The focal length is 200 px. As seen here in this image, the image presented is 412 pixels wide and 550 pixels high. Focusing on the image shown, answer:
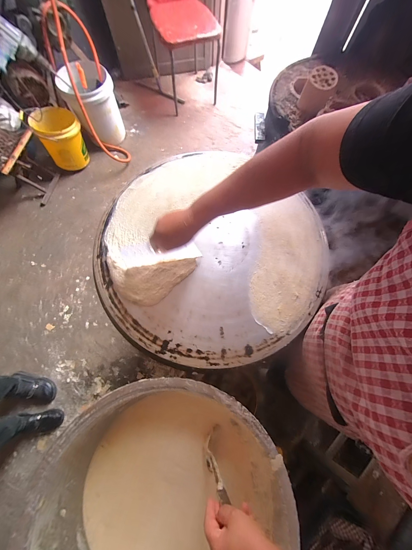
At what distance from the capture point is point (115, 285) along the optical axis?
50.6 centimetres

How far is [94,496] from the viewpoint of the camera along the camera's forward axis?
1.685 feet

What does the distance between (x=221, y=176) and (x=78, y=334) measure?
3.650 ft

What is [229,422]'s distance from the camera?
0.576m

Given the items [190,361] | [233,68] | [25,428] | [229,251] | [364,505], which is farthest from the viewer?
[233,68]

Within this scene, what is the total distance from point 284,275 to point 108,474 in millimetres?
688

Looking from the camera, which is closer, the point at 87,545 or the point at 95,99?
the point at 87,545

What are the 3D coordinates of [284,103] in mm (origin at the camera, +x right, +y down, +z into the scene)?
(298, -652, 776)

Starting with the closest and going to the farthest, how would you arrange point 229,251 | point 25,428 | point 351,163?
point 351,163, point 229,251, point 25,428

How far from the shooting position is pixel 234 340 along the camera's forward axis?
0.481m

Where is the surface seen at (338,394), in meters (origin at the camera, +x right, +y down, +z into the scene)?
(0.192, 0.173, 0.292)

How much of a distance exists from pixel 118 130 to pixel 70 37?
1.582 feet

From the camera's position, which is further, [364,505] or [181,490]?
[364,505]

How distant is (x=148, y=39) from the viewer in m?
1.530

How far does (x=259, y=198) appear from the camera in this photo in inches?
13.17

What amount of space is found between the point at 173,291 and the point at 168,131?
1.628m

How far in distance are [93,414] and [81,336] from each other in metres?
0.820

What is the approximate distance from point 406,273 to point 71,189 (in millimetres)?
1798

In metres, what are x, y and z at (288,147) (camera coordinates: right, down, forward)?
(0.110, -0.171, 0.274)

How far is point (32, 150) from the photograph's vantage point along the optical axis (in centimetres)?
142.6

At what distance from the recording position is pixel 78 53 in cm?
131.0

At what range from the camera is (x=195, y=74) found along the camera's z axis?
72.14 inches

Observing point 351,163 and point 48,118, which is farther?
point 48,118
